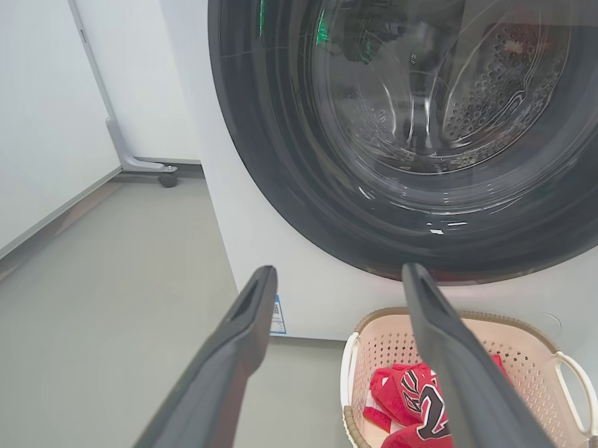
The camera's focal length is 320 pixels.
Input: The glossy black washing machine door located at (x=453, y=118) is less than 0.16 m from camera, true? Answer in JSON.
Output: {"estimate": false}
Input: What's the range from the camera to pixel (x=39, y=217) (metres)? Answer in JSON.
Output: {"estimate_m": 0.851}
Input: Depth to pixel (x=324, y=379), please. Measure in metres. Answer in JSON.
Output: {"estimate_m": 0.510}
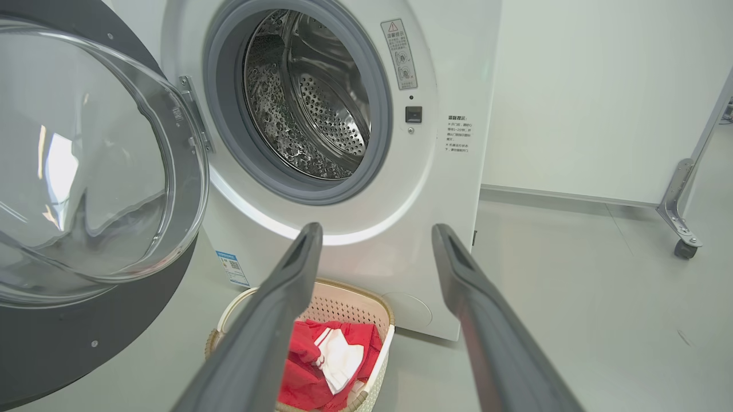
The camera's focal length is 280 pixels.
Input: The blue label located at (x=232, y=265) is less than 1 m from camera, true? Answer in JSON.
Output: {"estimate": true}
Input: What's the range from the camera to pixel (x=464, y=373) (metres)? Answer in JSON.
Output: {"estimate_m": 0.530}
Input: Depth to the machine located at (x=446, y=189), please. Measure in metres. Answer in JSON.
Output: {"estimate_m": 0.384}
